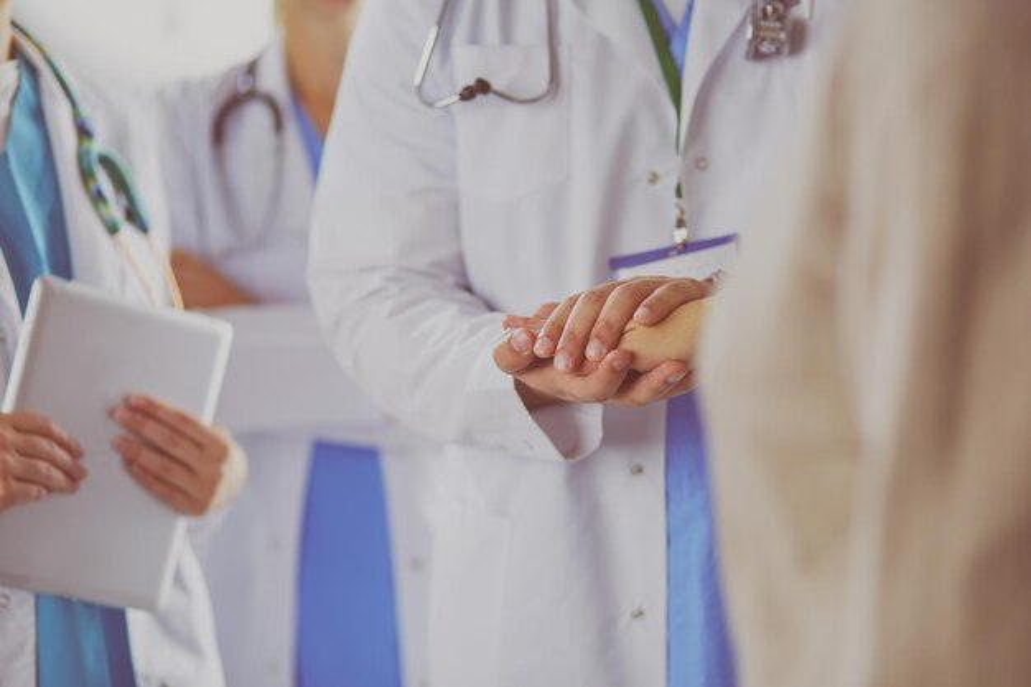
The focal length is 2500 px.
the chest pocket at pixel (x=513, y=127) real width: 0.11 metres
object length the coat sleeve cuff at pixel (x=531, y=425): 0.13 metres
the id badge at pixel (x=681, y=261) maximum length: 0.12 metres
